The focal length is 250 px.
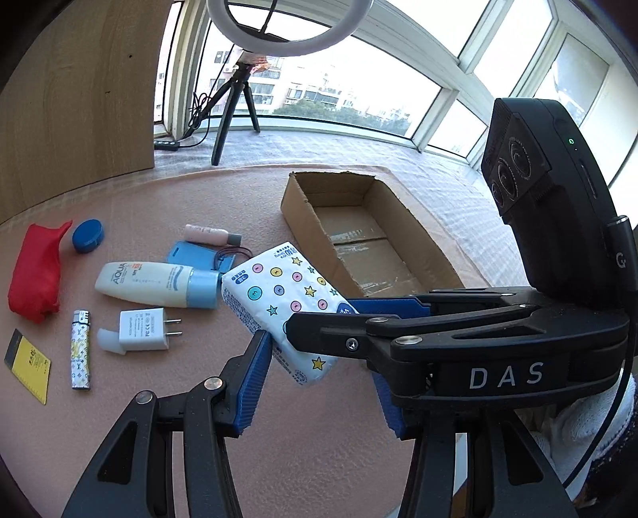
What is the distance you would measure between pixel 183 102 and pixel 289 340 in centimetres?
47.5

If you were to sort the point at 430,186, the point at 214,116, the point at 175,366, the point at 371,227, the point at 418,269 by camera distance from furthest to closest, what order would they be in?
the point at 430,186
the point at 214,116
the point at 371,227
the point at 418,269
the point at 175,366

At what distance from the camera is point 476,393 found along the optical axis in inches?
1.87

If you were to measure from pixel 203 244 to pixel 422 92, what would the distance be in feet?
2.926

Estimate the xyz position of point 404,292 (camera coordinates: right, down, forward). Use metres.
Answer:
(0.115, 0.029, 0.319)

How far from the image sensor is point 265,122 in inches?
19.81

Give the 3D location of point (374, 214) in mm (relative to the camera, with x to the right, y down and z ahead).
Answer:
(90, -96, 395)

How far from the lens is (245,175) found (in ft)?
1.205

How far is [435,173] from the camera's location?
761 millimetres

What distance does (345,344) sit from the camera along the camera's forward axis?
3.25 inches

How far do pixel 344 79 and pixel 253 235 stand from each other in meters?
0.554

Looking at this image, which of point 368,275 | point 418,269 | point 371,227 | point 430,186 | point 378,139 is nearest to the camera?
point 368,275

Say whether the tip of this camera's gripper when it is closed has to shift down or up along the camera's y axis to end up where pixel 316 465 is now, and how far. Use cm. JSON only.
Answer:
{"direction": "down", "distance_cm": 13.4}

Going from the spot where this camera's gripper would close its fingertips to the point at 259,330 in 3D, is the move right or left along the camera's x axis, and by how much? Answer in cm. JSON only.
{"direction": "left", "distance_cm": 2.7}

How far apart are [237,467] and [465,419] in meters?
0.183

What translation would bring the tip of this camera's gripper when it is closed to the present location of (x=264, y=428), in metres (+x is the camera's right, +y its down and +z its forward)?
(-0.047, 0.098, 0.043)

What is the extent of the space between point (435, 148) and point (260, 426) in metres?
1.239

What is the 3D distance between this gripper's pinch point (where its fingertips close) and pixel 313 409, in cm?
11.3

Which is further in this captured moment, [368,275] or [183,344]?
[368,275]

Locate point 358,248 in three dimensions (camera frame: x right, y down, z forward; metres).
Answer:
(0.053, -0.032, 0.340)

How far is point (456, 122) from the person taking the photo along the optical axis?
892 mm

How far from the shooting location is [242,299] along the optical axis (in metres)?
0.110

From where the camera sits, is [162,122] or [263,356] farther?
[162,122]

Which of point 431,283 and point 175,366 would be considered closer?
point 175,366

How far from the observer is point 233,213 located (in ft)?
1.011

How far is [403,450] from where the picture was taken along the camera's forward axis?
0.191 m

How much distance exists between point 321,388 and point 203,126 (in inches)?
20.86
